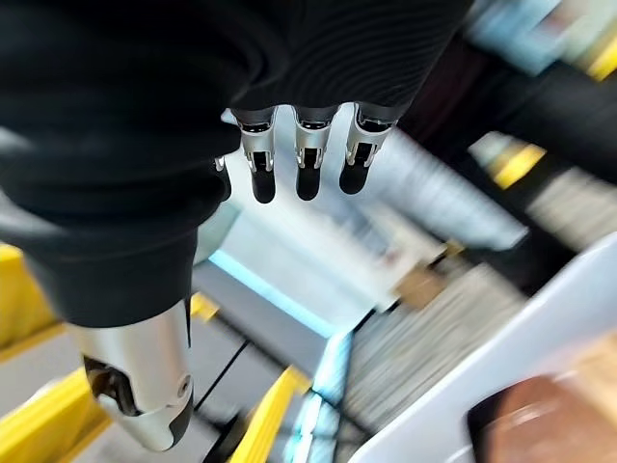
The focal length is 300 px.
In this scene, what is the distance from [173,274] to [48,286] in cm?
2.3

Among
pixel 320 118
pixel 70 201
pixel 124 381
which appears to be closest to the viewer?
pixel 70 201

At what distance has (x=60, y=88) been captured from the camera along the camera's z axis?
41 millimetres

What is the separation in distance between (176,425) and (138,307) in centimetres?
4.7

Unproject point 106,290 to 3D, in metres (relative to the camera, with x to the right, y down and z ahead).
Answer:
(-0.038, 0.009, 0.063)

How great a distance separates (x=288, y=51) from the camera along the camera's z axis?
0.06 metres

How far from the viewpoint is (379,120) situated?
12.0 centimetres

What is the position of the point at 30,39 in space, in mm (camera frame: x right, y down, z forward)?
(-33, -26, 37)

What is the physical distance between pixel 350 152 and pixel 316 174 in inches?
1.03

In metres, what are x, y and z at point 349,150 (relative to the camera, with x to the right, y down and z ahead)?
(0.028, -0.048, 0.153)

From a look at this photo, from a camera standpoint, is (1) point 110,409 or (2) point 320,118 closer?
(1) point 110,409

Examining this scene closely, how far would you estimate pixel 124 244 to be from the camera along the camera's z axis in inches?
2.19

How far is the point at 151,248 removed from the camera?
0.199ft

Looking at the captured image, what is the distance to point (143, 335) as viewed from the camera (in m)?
0.07

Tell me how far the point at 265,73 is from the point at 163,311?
57 millimetres

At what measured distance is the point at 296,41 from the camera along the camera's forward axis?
62mm

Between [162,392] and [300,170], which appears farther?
[300,170]

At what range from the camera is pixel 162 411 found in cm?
8.5

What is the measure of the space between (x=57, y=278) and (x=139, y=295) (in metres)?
0.01

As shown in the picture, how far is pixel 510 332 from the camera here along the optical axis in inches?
14.81

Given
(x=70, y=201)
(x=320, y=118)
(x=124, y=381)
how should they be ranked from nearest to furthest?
(x=70, y=201)
(x=124, y=381)
(x=320, y=118)

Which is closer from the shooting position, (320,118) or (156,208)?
(156,208)

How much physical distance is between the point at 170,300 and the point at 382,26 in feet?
0.25
